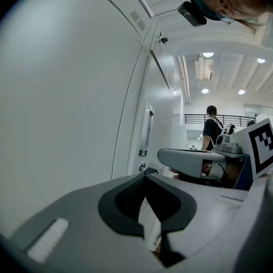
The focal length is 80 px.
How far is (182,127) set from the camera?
1.304 ft

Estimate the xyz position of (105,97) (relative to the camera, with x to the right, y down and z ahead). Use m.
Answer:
(-0.040, -0.049, 0.093)

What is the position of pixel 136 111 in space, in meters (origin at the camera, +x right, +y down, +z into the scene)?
(0.000, -0.047, 0.149)

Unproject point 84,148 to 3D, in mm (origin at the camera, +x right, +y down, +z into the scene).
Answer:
(-57, 13, 80)

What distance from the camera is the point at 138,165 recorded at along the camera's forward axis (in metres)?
0.160

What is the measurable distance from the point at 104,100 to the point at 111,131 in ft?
0.131

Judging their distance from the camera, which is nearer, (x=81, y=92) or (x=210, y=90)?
(x=81, y=92)

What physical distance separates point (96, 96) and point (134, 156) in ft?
0.366

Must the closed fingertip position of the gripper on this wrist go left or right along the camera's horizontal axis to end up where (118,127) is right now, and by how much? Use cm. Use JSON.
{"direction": "left", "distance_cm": 4.7}

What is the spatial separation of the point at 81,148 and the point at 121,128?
61mm

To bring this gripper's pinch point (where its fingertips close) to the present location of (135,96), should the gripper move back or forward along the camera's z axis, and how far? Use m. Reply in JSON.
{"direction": "forward", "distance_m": 0.030}

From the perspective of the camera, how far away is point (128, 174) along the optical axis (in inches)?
5.55

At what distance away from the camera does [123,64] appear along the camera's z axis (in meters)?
0.105

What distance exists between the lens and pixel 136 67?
132mm

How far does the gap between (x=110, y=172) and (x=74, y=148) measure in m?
0.061

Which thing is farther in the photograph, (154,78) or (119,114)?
(154,78)

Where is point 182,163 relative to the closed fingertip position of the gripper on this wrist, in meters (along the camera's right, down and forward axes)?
(0.041, -0.015, -0.014)

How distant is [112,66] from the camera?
91mm

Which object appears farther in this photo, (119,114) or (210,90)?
(210,90)

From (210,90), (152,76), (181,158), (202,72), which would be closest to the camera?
(181,158)

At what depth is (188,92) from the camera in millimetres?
4559

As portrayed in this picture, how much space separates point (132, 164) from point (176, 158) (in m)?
0.077

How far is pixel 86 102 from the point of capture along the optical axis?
0.251 feet

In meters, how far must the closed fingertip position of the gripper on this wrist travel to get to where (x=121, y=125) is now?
0.082

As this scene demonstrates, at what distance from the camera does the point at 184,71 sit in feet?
10.291

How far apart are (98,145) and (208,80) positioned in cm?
655.4

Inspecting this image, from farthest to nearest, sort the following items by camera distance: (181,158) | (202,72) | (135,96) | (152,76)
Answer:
1. (202,72)
2. (152,76)
3. (135,96)
4. (181,158)
